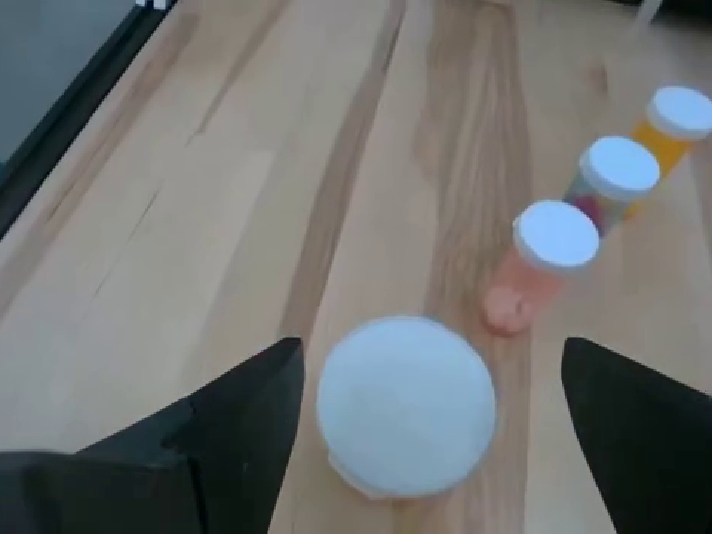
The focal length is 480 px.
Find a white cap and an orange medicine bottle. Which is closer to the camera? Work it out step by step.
White cap: pixel (680, 110), depth ~ 19.3 cm
Orange medicine bottle: pixel (555, 246), depth ~ 15.2 cm
Depths: 15.2 < 19.3
Answer: orange medicine bottle
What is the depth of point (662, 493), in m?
0.07
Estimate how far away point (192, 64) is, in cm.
27.4
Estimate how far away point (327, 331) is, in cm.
19.7
